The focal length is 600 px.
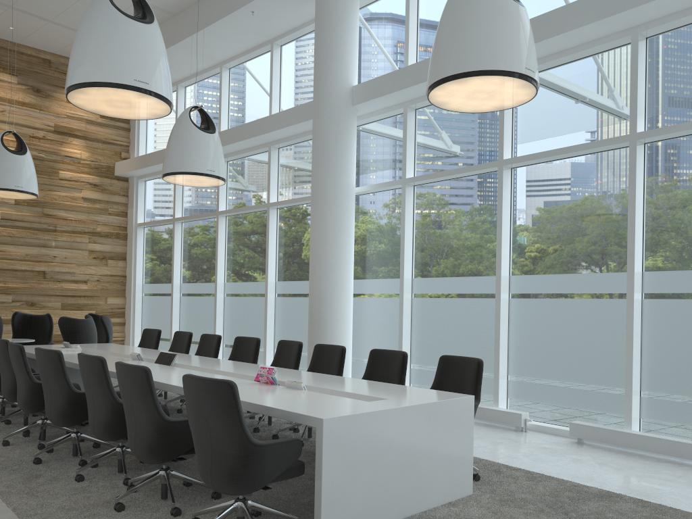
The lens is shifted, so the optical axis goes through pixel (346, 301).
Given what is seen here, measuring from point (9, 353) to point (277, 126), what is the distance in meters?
5.88

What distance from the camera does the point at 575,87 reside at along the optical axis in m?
6.75

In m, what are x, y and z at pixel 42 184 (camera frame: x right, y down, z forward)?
(-6.49, -2.50, 12.82)

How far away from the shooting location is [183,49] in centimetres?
1129

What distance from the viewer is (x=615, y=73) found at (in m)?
6.41

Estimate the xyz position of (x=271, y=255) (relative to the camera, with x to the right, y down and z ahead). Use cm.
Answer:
(-134, -81, 1075)

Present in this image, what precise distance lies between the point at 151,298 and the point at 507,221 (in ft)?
29.9

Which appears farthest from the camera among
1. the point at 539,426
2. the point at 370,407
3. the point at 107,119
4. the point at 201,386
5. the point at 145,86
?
the point at 107,119

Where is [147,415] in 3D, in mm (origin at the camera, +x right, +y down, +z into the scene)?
(-1277, 735, 3857)

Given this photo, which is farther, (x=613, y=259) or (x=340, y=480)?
(x=613, y=259)

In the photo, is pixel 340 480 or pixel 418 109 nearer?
pixel 340 480

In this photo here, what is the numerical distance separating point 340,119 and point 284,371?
4.37m

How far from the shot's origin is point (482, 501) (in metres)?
4.25

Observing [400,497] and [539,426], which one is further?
[539,426]

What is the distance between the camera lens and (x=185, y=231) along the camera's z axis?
12892 millimetres

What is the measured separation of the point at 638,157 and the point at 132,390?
5284 mm

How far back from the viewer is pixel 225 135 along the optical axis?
11052 millimetres

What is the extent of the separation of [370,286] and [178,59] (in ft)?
21.0

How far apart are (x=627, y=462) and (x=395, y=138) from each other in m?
5.43

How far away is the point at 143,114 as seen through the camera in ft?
17.9

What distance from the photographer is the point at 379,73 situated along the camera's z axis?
9.09m

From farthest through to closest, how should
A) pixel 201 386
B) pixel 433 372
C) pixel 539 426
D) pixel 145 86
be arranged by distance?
pixel 433 372 > pixel 539 426 > pixel 145 86 > pixel 201 386

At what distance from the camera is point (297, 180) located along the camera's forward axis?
10.4 meters
